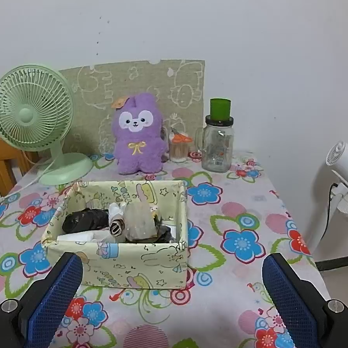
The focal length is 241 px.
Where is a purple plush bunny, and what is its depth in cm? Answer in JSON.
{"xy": [137, 134], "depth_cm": 59.9}
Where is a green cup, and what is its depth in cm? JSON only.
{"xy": [220, 110], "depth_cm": 54.9}
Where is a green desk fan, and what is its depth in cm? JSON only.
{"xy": [33, 117], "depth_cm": 45.4}
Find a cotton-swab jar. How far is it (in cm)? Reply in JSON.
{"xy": [178, 146], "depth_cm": 65.5}
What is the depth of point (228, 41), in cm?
56.7
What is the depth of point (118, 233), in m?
0.302
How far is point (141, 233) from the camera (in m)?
0.316
